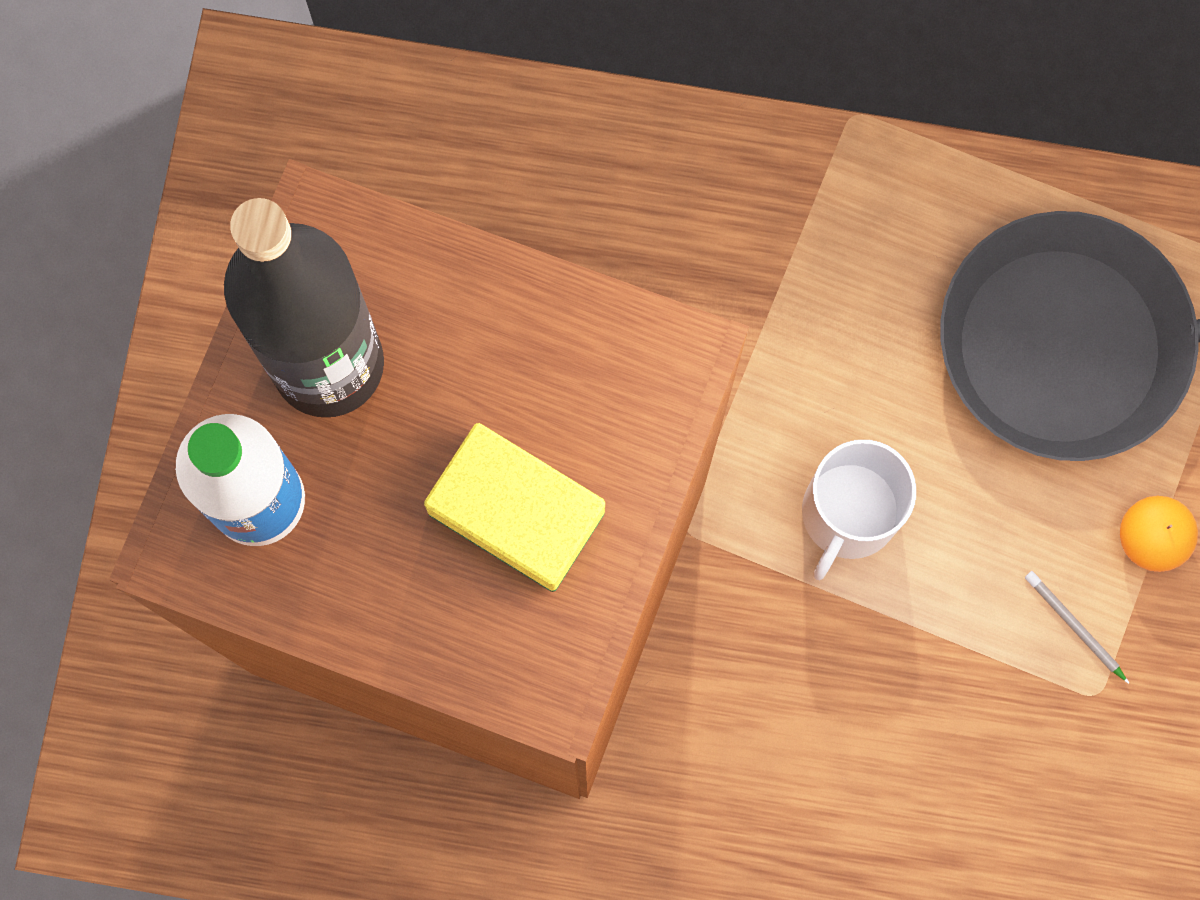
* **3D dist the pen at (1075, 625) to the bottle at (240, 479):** 0.96 metres
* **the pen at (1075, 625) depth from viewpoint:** 1.95 metres
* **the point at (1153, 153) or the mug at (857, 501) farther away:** the point at (1153, 153)
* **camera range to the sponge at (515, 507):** 1.37 metres
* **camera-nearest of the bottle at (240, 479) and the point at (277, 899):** the bottle at (240, 479)
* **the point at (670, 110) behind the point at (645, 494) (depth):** 0.66 metres
